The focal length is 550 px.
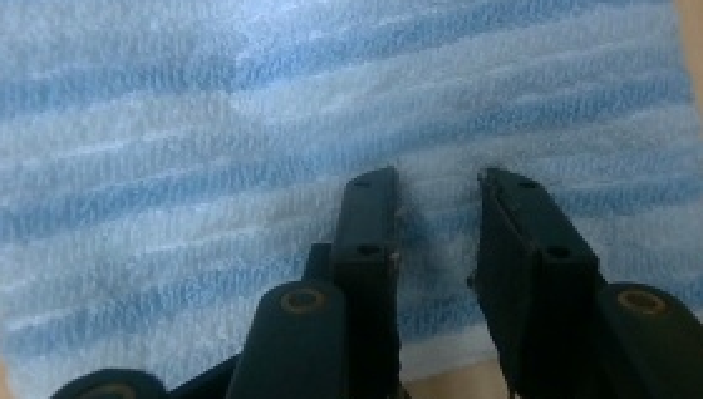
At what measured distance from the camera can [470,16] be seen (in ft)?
0.407

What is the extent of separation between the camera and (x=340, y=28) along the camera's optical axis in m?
0.124

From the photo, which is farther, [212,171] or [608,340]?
[212,171]

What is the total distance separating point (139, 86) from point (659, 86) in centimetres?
11.9

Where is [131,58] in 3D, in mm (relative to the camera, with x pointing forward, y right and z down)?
(125, -49, -32)

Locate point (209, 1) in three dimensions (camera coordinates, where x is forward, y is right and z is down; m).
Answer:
(0.125, -0.032, -0.045)

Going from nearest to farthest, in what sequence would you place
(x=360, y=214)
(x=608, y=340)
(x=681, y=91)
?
1. (x=608, y=340)
2. (x=360, y=214)
3. (x=681, y=91)

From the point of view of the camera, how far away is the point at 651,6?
121mm

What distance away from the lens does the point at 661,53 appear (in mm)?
121

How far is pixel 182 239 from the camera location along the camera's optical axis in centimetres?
12.7

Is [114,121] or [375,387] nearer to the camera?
[375,387]

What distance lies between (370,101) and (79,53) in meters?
0.066

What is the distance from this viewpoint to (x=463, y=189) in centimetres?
11.9

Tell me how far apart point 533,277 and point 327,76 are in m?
0.072

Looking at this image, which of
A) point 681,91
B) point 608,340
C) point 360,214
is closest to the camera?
point 608,340

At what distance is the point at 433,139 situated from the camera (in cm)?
12.5

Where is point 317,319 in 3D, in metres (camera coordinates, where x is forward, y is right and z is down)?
(0.069, -0.004, 0.015)

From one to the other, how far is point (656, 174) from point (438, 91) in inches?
2.15

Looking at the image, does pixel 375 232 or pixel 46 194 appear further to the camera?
pixel 46 194

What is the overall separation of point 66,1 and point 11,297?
2.66 inches

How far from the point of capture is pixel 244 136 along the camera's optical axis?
127 mm

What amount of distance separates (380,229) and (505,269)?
2.1 cm

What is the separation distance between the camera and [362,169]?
125 millimetres
